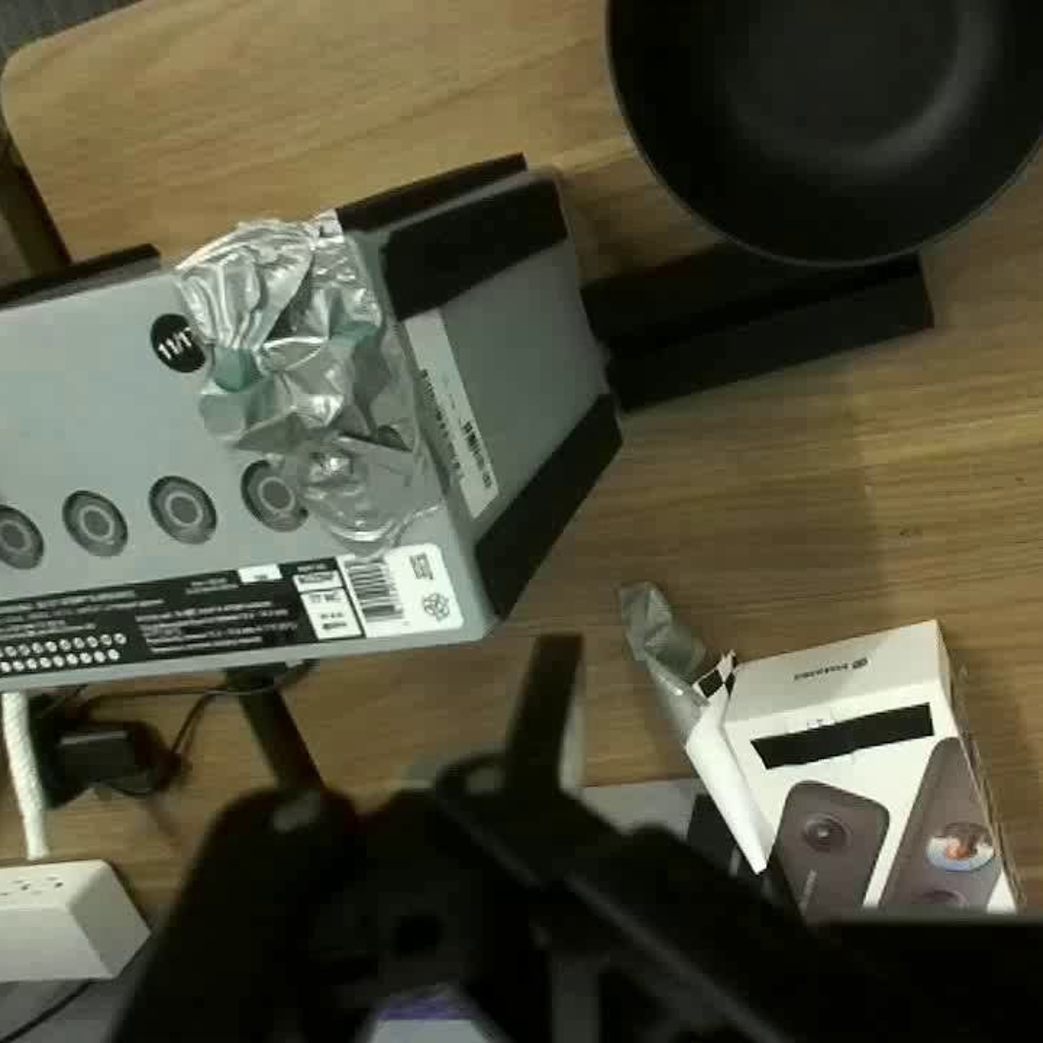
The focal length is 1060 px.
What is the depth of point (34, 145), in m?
0.55
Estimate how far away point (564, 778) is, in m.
0.13
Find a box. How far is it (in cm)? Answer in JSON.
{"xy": [832, 755], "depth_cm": 53.4}
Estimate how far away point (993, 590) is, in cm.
54.3
